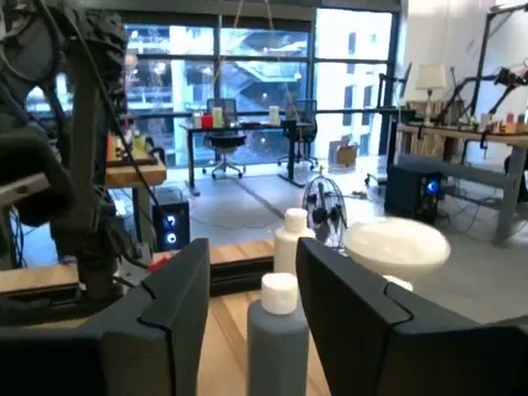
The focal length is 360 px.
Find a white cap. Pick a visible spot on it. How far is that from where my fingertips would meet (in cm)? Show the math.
Where the fingertips would meet: at (261, 255), depth ≈ 10.9 cm
White cap: at (278, 289), depth ≈ 26.4 cm
Ahead = object depth - fingertip depth = 26.4 - 10.9 = 15.5 cm
Right of the fingertips ≈ 2.8 cm
Down from the fingertips ≈ 5.2 cm
Distance = √(ahead² + right² + down²) = √(15.5² + 2.8² + 5.2²) = 16.6 cm
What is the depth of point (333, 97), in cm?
497.0
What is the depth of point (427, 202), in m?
3.084
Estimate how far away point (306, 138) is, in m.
4.666
